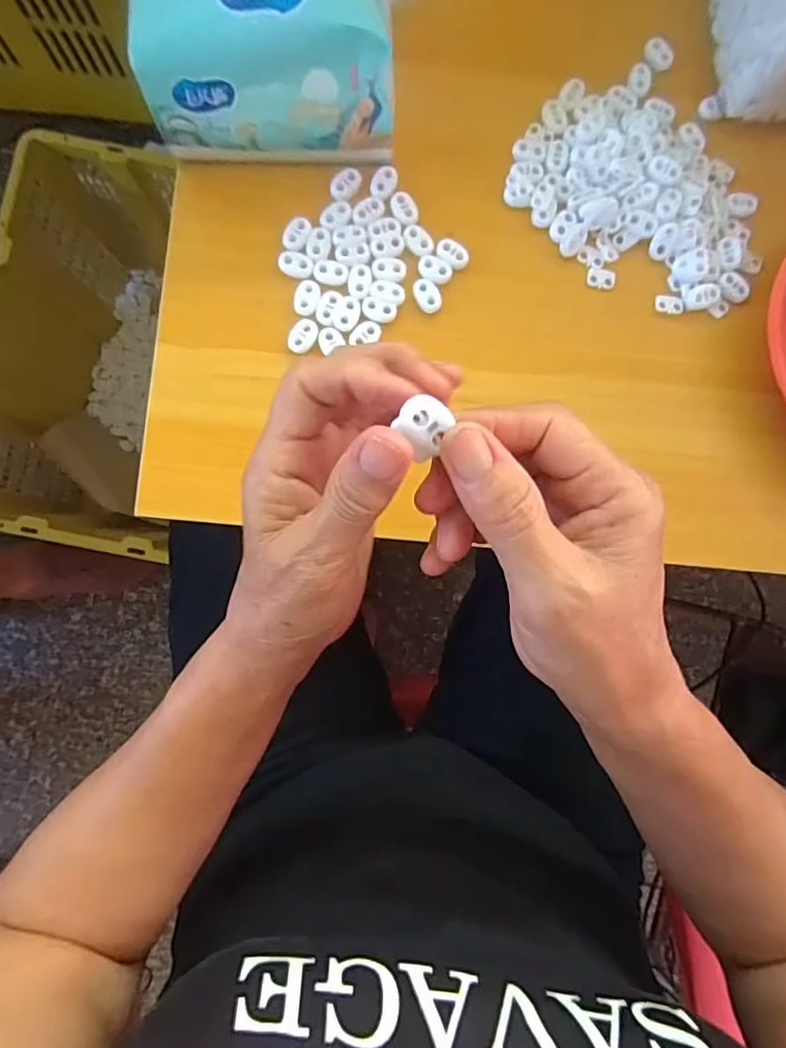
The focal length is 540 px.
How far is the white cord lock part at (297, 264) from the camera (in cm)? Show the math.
Edge pixels: (277, 265), (313, 265)
True size ≈ 2.3 cm
Size in the image = 313 - 277 = 36 px
Distance from the camera = focal length · true size / size in the image = 540 · 2.3 / 36 = 34.5 cm
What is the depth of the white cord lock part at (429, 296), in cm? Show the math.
Edge pixels: (427, 279), (427, 314)
True size ≈ 2.3 cm
Size in the image = 314 - 279 = 35 px
Distance from the camera = focal length · true size / size in the image = 540 · 2.3 / 35 = 35.5 cm
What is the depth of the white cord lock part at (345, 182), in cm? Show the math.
Edge pixels: (346, 167), (346, 200)
True size ≈ 2.2 cm
Size in the image = 200 - 167 = 33 px
Distance from the camera = focal length · true size / size in the image = 540 · 2.2 / 33 = 36.0 cm
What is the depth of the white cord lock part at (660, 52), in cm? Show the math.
Edge pixels: (658, 37), (658, 72)
True size ≈ 2.4 cm
Size in the image = 72 - 37 = 35 px
Distance from the camera = focal length · true size / size in the image = 540 · 2.4 / 35 = 37.0 cm
